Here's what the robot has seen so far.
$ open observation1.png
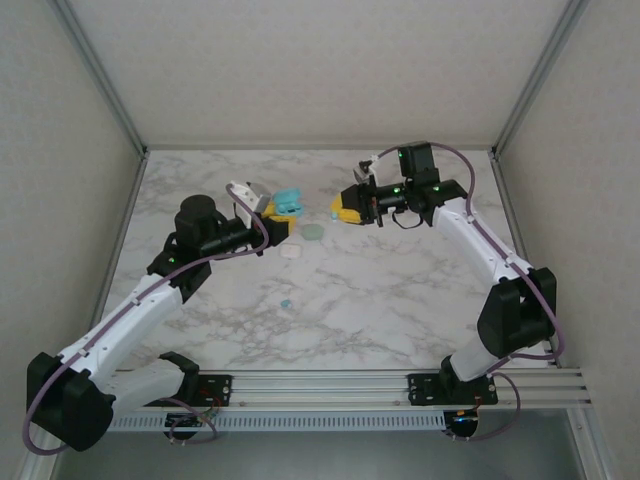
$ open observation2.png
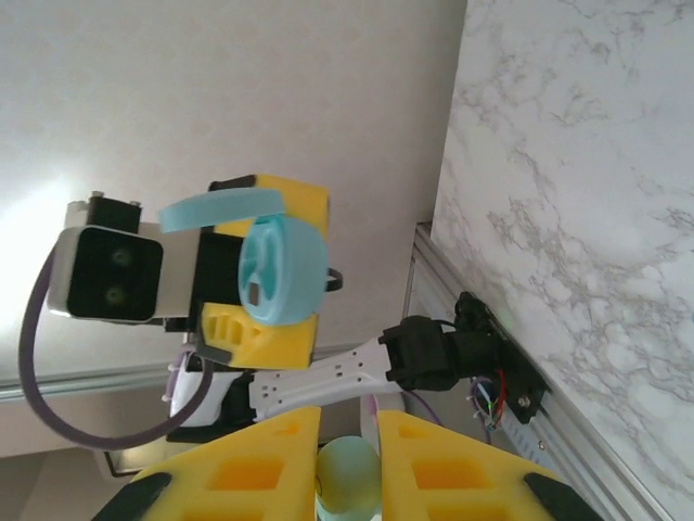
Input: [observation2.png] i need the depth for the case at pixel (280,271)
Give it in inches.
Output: 5.4 inches
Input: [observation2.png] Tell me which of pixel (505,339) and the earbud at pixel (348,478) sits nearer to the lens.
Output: the earbud at pixel (348,478)
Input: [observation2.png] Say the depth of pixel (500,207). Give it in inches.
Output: 21.3 inches
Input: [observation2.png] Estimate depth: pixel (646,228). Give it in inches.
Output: 13.4 inches
